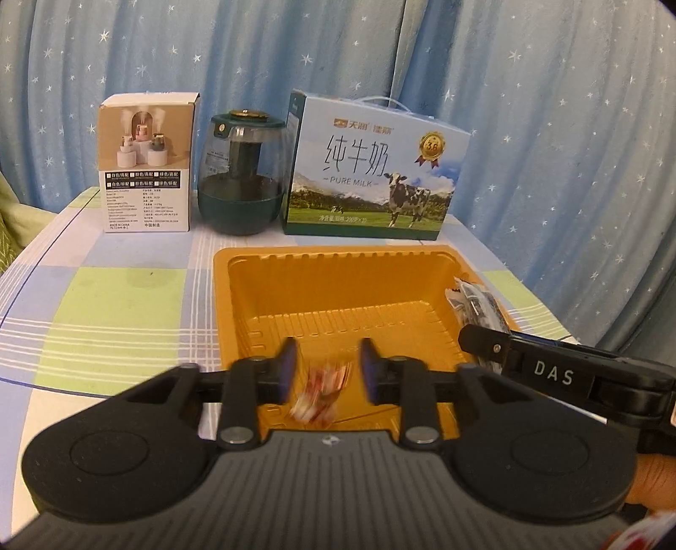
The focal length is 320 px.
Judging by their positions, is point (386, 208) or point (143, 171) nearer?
point (143, 171)

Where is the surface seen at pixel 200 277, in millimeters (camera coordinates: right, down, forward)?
(-150, 11, 344)

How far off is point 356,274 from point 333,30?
565 millimetres

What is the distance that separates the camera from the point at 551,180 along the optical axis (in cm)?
64.9

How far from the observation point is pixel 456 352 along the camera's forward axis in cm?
31.9

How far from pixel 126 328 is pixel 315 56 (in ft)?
2.149

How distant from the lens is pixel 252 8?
48.3cm

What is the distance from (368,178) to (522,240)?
57.1cm

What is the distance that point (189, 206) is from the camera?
40.3 cm

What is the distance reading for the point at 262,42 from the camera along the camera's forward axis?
0.540 m

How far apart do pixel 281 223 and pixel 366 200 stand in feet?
0.444

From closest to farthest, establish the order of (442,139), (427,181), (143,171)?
(143,171) → (442,139) → (427,181)

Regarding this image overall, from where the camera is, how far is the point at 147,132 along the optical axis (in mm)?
322

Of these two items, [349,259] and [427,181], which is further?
[427,181]

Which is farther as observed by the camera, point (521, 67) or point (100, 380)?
point (521, 67)

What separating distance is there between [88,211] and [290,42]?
539 mm

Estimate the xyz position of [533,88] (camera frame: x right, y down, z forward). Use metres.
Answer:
(0.478, -0.420, 0.532)

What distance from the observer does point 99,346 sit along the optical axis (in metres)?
0.231

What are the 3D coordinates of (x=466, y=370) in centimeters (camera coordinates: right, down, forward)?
(4.3, 3.2, 8.9)

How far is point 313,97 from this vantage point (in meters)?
0.362

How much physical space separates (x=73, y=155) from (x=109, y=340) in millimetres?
853

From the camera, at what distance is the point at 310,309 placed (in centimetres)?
32.5

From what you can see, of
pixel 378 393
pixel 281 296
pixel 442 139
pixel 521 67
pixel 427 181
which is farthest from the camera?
pixel 521 67
